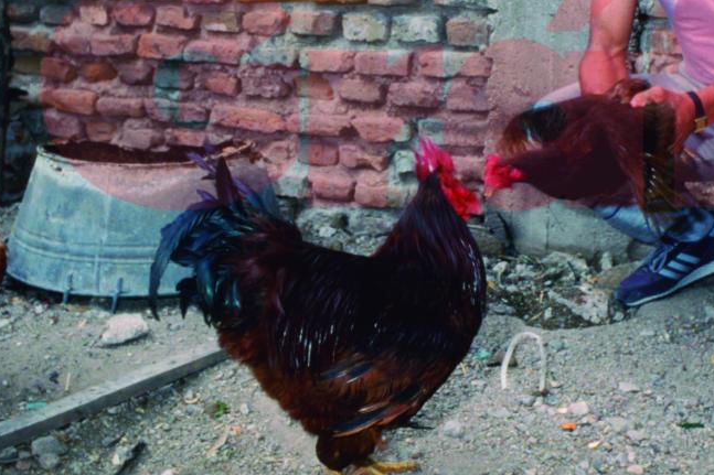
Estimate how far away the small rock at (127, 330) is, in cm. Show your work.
Endpoints: (97, 342), (150, 330)
Physical size ≈ 17.4 cm
Apparent size = √((150 - 97)² + (342 - 330)²) = 54 px
Focal length ≈ 1000 px
Distance from the camera = focal length · physical size / apparent size = 1000 · 17.4 / 54 = 322.2 cm
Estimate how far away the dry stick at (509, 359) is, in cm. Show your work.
Endpoints: (538, 331), (539, 394)
Physical size ≈ 17.9 cm
Apparent size = √((539 - 538)² + (394 - 331)²) = 63 px
Distance from the camera = focal length · physical size / apparent size = 1000 · 17.9 / 63 = 284.1 cm
